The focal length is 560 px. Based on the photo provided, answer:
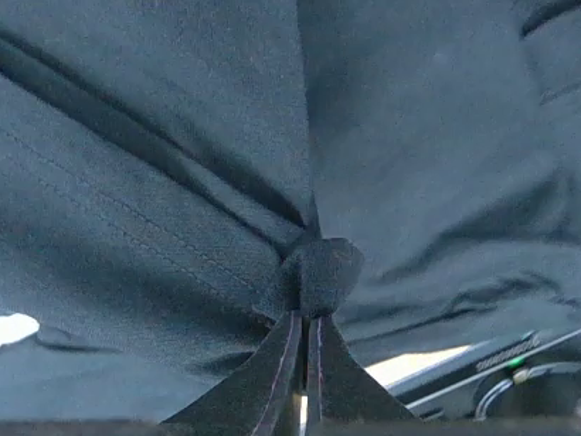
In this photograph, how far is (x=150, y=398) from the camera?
0.271 meters

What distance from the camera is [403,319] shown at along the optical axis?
243 mm

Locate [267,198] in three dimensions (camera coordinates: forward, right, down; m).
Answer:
(0.186, -0.007, -0.006)

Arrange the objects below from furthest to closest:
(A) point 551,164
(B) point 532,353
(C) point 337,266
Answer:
(B) point 532,353
(A) point 551,164
(C) point 337,266

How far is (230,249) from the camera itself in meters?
0.187

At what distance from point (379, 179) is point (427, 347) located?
0.096 metres

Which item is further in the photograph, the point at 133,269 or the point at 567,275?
the point at 567,275

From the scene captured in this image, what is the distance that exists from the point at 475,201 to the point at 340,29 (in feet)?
0.282

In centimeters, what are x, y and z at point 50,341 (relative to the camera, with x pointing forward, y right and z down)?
(24.8, -10.5, 5.5)

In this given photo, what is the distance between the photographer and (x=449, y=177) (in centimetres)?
20.3

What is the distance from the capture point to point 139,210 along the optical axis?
0.183 meters

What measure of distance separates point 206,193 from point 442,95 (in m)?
0.084

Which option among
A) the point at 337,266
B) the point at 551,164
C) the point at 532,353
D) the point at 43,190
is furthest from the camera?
the point at 532,353

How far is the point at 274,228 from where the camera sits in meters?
0.186

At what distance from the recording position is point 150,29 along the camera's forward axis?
164 mm

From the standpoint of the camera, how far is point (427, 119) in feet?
0.618

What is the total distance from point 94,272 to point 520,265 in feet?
0.532

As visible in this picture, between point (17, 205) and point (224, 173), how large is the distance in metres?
0.064

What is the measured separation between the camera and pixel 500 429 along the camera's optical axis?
0.032m

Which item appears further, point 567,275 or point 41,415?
point 41,415

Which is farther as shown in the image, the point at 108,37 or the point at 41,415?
the point at 41,415

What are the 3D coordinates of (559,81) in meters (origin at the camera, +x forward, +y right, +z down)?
(0.178, 0.088, -0.045)

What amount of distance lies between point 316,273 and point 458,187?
3.26 inches
